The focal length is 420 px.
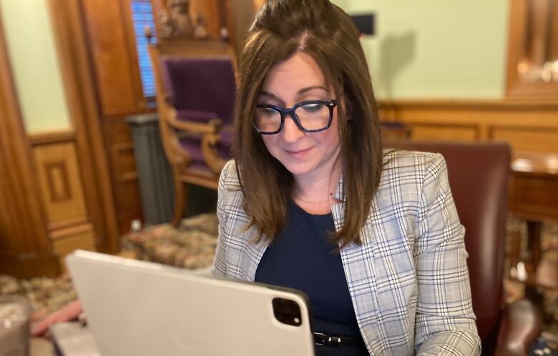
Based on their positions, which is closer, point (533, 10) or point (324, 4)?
point (324, 4)

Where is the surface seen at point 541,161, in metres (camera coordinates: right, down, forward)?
(1.17, -0.07, 1.88)

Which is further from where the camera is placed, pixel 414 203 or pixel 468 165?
pixel 468 165

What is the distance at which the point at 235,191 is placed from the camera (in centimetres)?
92

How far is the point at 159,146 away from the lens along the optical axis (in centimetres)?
288

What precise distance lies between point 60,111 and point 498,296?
2487 mm

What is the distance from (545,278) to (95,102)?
259 cm

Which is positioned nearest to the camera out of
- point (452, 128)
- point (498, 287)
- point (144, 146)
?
point (498, 287)

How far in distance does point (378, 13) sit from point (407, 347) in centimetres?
355

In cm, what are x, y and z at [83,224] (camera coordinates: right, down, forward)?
(-125, 30, 270)

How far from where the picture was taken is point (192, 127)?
2.30 m

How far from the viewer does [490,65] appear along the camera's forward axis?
3.21 meters

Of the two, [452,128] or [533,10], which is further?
[452,128]

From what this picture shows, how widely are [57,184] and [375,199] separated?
2.35 m

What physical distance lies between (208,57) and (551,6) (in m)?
2.52

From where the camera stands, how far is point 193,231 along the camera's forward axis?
2527mm

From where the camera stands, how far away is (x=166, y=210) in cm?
300

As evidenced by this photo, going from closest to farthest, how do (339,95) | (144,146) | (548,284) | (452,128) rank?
(339,95) → (548,284) → (144,146) → (452,128)

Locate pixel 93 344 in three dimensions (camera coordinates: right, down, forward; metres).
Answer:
(-0.37, 0.33, 0.84)

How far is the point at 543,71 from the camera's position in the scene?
3.17 m

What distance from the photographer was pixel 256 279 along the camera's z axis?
0.85m

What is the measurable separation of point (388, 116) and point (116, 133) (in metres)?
2.42

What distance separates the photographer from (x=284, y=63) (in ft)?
2.34
